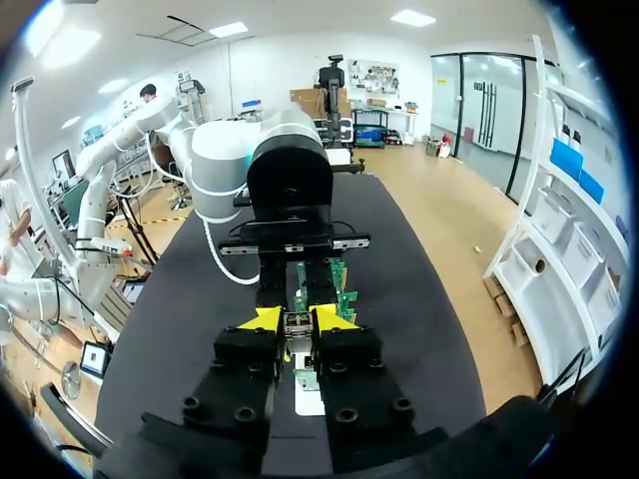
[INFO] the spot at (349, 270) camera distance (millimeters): 417
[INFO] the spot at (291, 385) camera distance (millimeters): 244
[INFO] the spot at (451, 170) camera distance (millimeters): 2628
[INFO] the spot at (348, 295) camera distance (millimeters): 204
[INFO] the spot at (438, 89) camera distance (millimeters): 2841
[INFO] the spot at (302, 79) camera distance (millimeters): 2937
